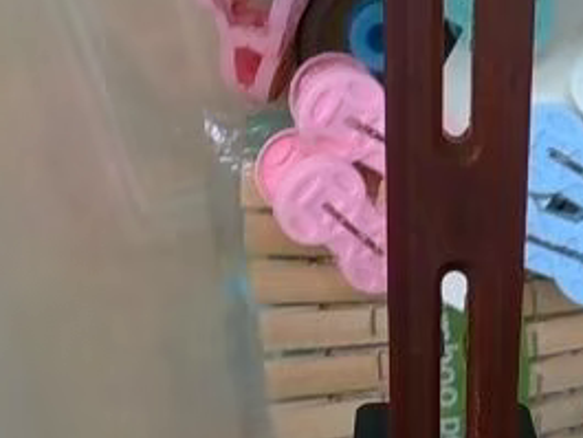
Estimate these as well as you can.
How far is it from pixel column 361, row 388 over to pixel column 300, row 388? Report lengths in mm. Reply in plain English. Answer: Measured in 3D, the distance from pixel column 361, row 388 to pixel column 300, row 388 is 20 millimeters.
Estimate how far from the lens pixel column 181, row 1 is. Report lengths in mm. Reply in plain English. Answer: The distance between the lens and pixel column 181, row 1 is 292 millimeters.
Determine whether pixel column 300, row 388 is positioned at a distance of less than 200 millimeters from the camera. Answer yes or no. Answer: No
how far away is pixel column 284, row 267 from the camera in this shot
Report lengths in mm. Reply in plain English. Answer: Pixel column 284, row 267 is at a depth of 274 millimeters.
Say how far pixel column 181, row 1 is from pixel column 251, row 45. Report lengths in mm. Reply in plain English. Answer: Pixel column 181, row 1 and pixel column 251, row 45 are 35 millimeters apart.
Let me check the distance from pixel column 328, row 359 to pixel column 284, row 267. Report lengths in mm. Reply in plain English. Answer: A string stretched from pixel column 328, row 359 to pixel column 284, row 267 would measure 34 millimeters.
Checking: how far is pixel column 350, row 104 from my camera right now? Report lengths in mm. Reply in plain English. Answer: In this image, the depth of pixel column 350, row 104 is roughly 244 millimeters.
